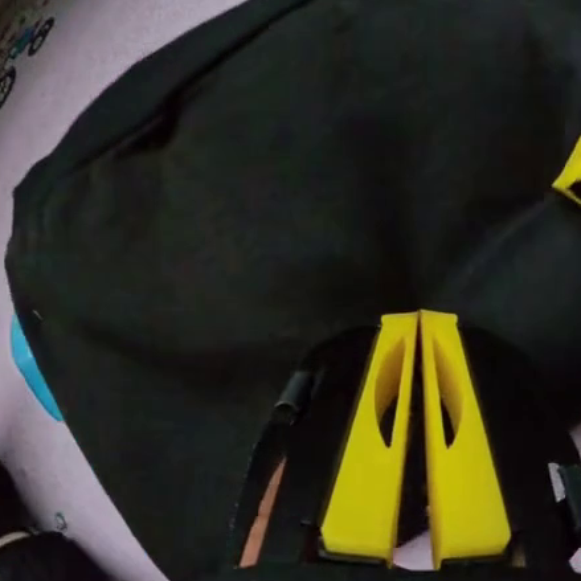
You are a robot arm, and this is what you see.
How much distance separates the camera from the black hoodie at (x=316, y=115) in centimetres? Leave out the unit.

18.3

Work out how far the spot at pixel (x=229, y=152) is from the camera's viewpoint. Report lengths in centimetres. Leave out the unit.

20.1

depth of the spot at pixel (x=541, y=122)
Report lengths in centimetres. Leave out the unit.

15.8

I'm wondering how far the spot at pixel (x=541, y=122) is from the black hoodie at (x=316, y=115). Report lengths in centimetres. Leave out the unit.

12.0

